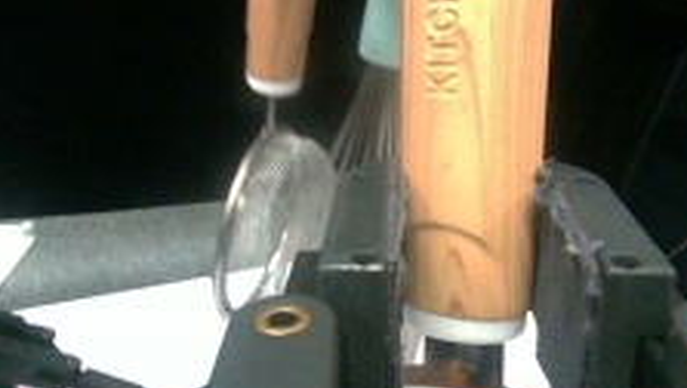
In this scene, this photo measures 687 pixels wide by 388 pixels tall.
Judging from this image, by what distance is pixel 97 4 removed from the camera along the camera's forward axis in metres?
1.188

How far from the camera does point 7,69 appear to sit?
1191 millimetres

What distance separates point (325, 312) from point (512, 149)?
0.041 metres

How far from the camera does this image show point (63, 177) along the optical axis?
135.2 centimetres

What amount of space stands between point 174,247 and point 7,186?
1.067 ft

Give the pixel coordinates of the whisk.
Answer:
(275,189)

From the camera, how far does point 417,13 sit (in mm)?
97

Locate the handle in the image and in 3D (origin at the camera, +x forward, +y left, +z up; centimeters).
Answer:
(472, 50), at (9.4, -1.9, 2.0)

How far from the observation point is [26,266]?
4.253 ft

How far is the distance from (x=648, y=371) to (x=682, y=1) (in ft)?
4.063

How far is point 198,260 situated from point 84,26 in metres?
0.493

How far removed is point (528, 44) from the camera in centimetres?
9.5

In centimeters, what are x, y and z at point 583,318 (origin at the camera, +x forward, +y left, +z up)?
(7.5, -2.8, -1.4)

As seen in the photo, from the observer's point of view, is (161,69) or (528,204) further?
(161,69)

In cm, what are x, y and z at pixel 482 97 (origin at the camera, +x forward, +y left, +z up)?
(9.5, -2.0, 1.4)

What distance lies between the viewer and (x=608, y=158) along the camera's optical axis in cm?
152.5

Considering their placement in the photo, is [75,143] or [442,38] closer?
[442,38]

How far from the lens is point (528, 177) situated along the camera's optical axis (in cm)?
9.9

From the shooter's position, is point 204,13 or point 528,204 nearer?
point 528,204
